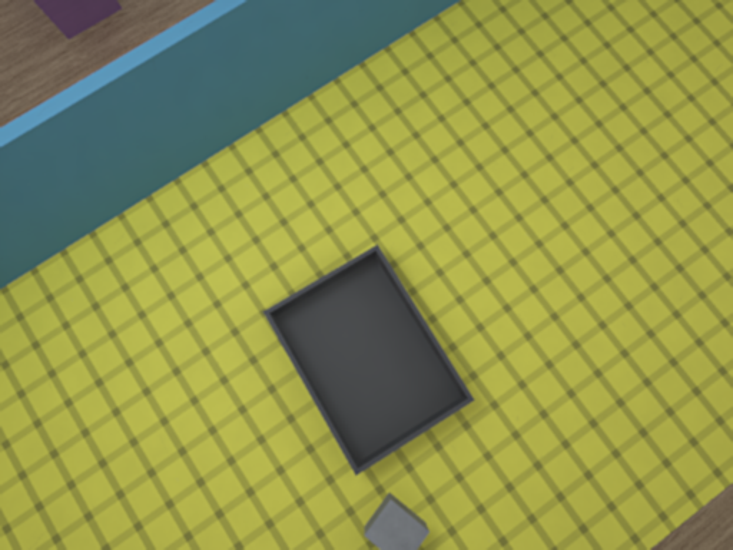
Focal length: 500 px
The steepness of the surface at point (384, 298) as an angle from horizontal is 0°.
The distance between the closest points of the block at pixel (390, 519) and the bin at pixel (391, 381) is 2 inches.
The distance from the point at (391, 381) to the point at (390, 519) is 7 inches.
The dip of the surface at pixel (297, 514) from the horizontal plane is 0°.
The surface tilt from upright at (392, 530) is 90°.
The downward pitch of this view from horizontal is 79°.
